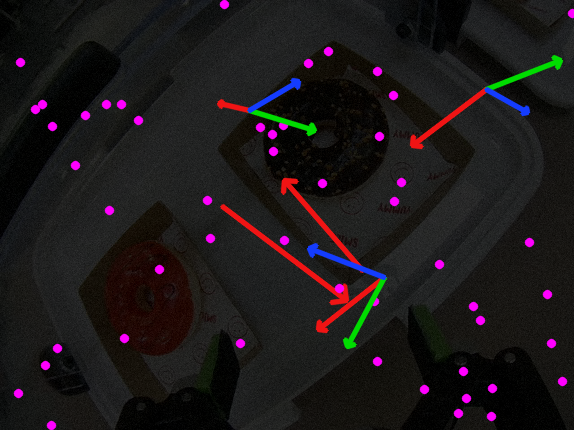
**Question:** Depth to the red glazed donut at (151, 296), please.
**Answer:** 25 cm

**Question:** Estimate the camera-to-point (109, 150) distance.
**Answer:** 29 cm

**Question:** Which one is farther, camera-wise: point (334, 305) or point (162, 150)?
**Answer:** Point (162, 150)

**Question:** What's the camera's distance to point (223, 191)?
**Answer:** 27 cm

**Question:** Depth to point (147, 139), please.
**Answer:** 29 cm

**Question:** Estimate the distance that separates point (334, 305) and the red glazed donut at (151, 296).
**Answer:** 15 cm

